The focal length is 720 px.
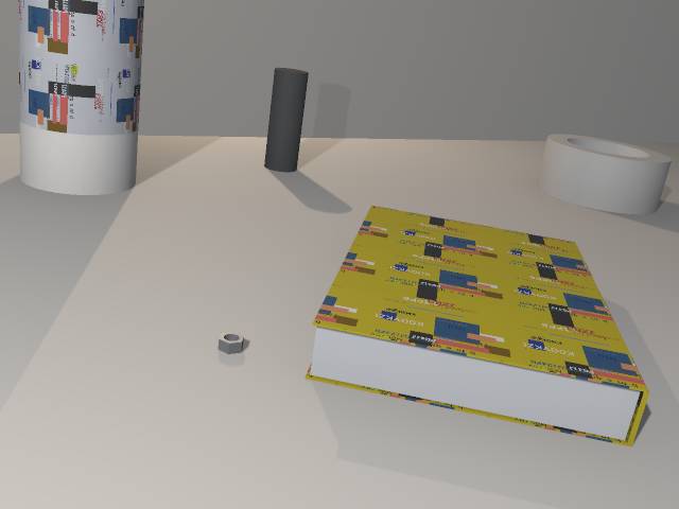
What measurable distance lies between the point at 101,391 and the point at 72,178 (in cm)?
24.6

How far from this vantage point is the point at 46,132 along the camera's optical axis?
0.454m

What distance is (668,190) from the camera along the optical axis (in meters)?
0.775

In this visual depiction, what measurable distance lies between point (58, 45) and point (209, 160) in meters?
0.189

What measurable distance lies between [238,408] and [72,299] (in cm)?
11.1

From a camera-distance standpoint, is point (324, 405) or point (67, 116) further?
point (67, 116)

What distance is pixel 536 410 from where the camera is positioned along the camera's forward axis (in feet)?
0.906

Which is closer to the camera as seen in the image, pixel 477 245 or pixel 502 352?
pixel 502 352

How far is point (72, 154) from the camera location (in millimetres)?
459

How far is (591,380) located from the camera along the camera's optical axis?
266 millimetres

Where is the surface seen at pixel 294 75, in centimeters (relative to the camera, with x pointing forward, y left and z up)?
(58.1, 3.6, 14.5)

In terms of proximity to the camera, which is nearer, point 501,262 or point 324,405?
point 324,405

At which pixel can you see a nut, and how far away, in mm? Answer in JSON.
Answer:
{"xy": [230, 343], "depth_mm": 295}

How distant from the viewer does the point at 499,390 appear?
0.276 meters

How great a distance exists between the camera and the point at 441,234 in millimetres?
413

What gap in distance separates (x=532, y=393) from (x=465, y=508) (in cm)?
6.6

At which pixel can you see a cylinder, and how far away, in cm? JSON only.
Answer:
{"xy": [285, 119], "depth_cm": 59.2}

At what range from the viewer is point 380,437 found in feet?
0.835

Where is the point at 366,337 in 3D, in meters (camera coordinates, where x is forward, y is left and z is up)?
(0.278, -0.010, -0.032)

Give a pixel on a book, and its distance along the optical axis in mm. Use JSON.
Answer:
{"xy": [477, 327], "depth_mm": 296}
